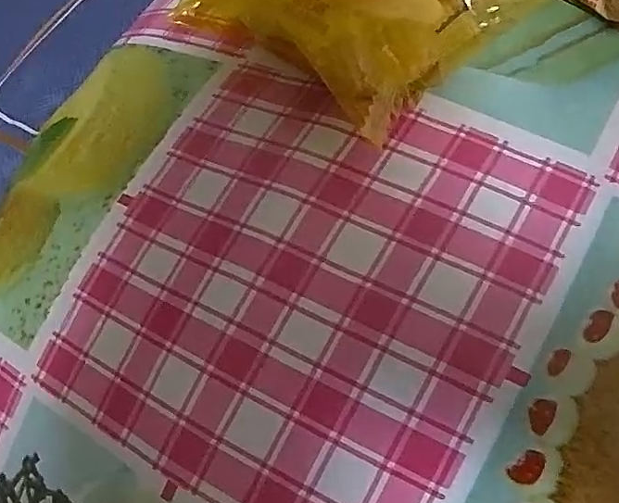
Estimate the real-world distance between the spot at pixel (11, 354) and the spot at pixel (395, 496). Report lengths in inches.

5 inches

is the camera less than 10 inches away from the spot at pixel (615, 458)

yes

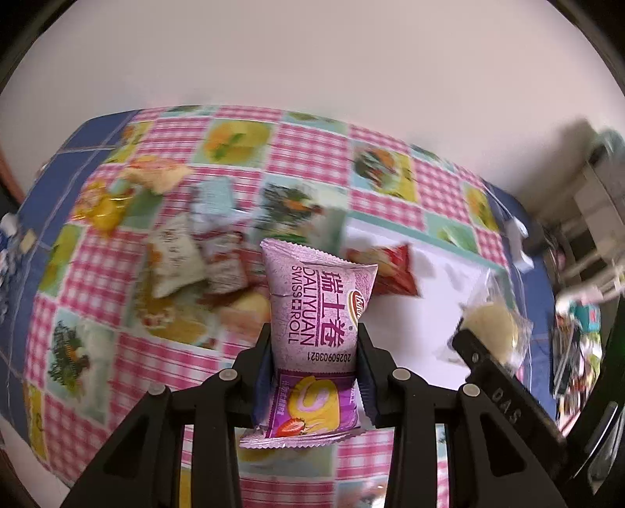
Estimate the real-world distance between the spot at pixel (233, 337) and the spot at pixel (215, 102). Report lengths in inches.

17 inches

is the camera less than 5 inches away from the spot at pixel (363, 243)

no

